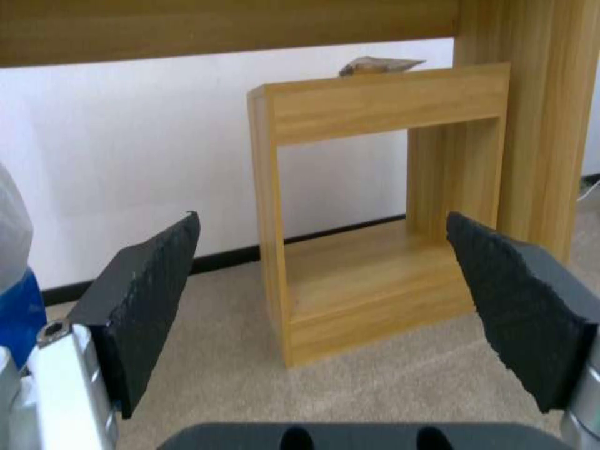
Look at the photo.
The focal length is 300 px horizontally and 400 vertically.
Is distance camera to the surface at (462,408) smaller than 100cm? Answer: Yes.
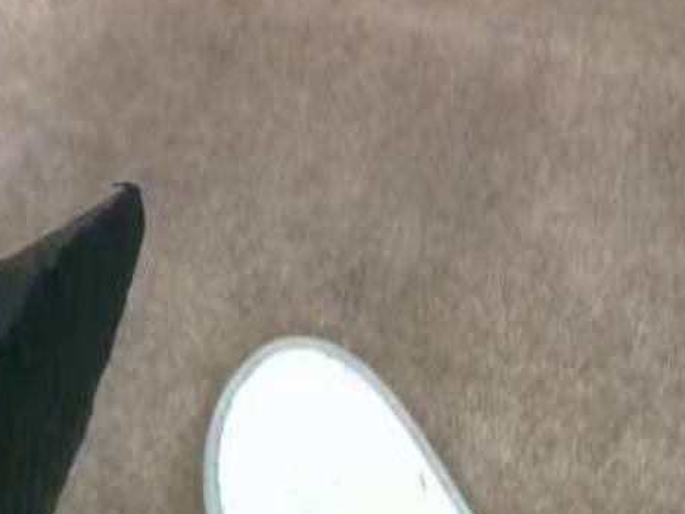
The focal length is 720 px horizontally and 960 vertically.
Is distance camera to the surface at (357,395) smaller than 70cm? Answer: Yes.
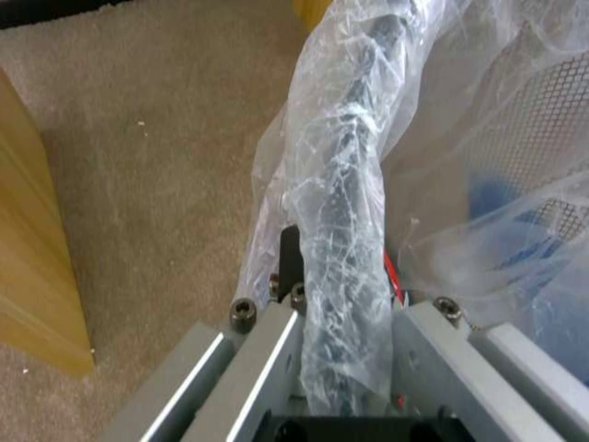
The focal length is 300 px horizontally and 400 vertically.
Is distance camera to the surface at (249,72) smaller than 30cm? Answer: No.
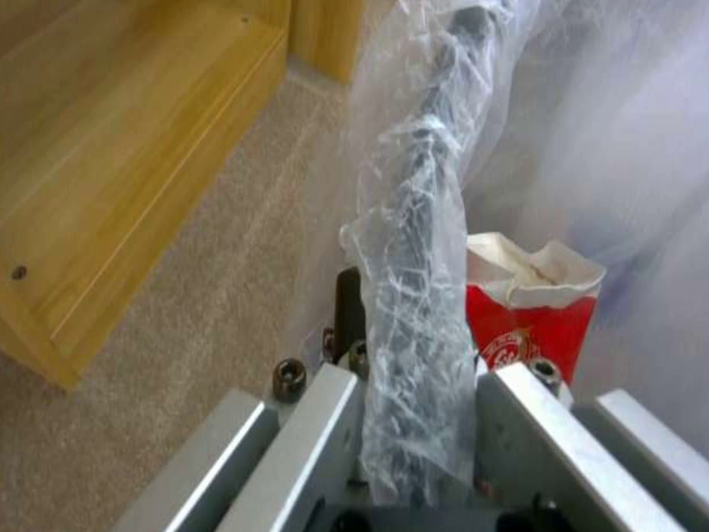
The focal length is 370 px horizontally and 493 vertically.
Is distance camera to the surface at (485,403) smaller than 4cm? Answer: No.
